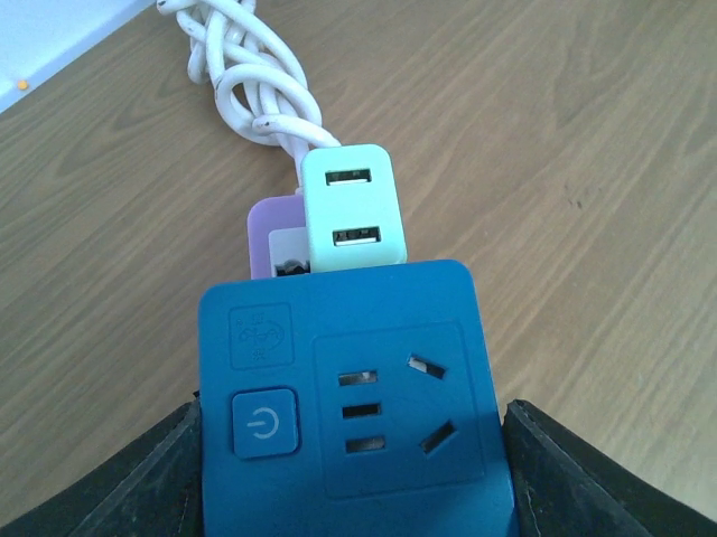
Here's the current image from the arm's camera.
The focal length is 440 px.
<question>Give me the depth of the surface at <187, 470>. Give it in centimeters. Just the number.</question>
<answer>8.1</answer>
<question>Find the distance between the surface at <188, 27> and the camera. Give it in centimeters. Just the number.</question>
<answer>20.3</answer>
<question>Depth estimate for the surface at <257, 63>, please. Give it in centimeters. Just the number.</question>
<answer>20.0</answer>
<question>How much farther off is the surface at <49, 180> than the surface at <289, 436> in centimeters? Just the number.</question>
<answer>14.2</answer>
<question>depth from camera for the surface at <48, 337>
Give it in centimeters. Just the number.</question>
<answer>19.4</answer>
<question>What's the depth of the surface at <81, 338> in this frame in centimeters? Just the number.</question>
<answer>19.3</answer>
<question>distance the surface at <187, 470> and the surface at <49, 180>
Give it in centimeters. Just the number.</question>
<answer>20.9</answer>
